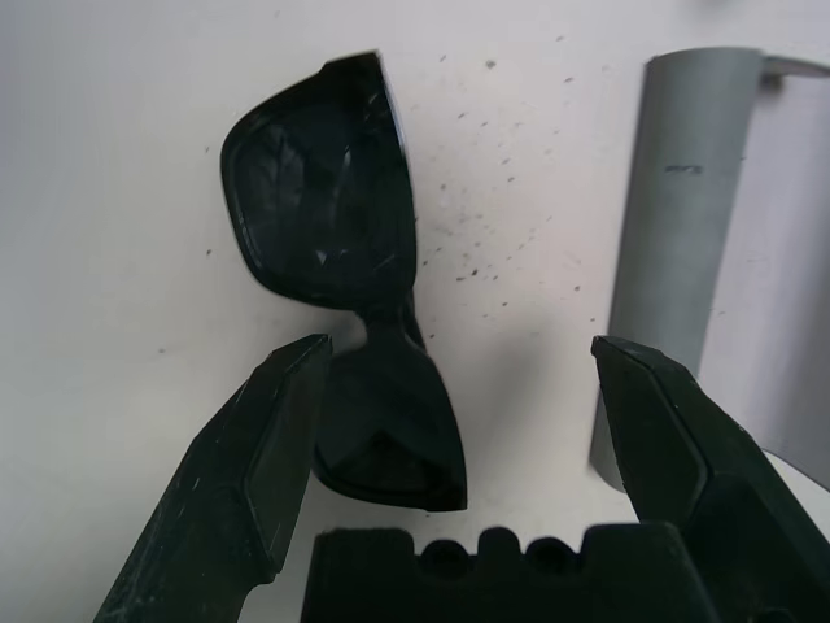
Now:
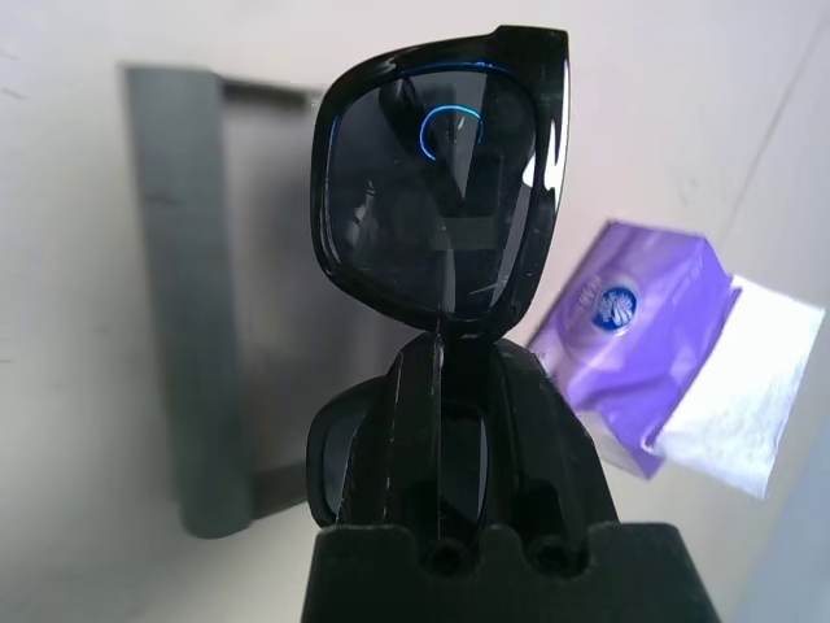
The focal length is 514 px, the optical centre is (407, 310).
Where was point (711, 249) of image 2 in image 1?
out of view
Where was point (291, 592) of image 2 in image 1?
hidden
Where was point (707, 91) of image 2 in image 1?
out of view
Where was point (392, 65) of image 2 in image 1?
moved
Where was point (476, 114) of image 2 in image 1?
out of view
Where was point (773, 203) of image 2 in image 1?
out of view
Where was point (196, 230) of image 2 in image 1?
[709, 195]
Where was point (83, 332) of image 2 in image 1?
[571, 279]
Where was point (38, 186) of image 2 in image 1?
[577, 152]
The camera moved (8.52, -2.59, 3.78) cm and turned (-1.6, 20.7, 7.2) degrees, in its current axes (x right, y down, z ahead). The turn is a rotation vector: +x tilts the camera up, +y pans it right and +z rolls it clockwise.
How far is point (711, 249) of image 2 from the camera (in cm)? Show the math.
Same point in image 1: out of view, so can't triangulate
Depth by eye: about 26.4 cm
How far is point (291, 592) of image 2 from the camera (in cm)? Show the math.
Same point in image 1: hidden, so can't triangulate
Depth by eye: about 23.4 cm
